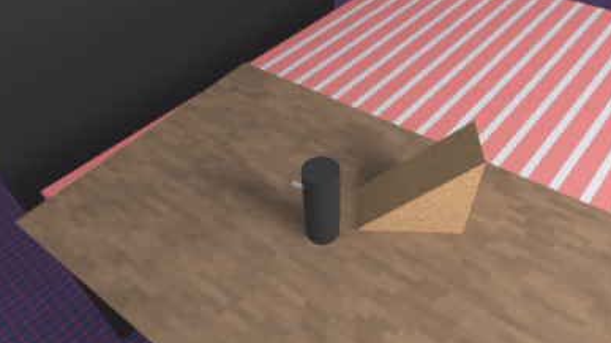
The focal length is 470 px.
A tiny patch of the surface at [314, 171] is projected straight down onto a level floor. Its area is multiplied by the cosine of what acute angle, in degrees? 0
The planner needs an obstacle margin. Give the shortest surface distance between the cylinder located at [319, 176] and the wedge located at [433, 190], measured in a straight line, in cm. 1.6
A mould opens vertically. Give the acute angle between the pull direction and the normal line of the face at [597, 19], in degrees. 0
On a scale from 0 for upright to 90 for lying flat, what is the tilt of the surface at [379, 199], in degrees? 47
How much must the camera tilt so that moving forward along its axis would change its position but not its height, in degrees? 45
